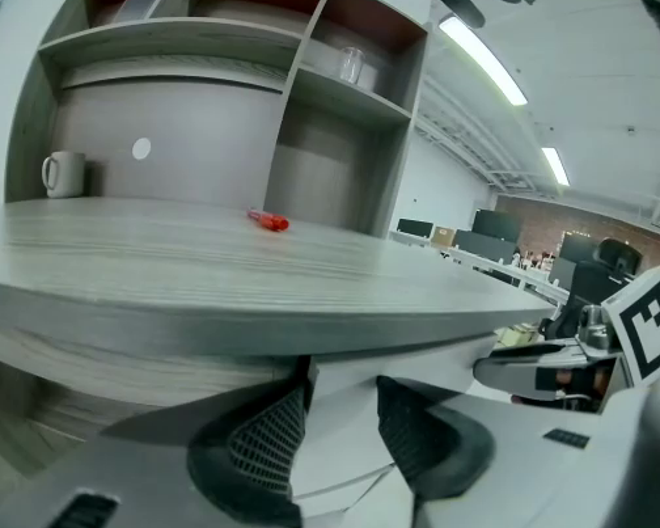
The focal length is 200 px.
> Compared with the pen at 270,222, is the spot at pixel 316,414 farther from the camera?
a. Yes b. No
b.
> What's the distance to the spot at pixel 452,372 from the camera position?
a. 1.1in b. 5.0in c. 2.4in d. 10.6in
b.
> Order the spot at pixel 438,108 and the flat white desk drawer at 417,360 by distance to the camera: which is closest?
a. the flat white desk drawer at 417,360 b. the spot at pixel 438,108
a.
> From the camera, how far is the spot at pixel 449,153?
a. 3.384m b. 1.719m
a.
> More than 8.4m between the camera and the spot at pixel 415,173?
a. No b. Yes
a.
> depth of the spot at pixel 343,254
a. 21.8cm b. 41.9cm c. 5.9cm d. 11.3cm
d.
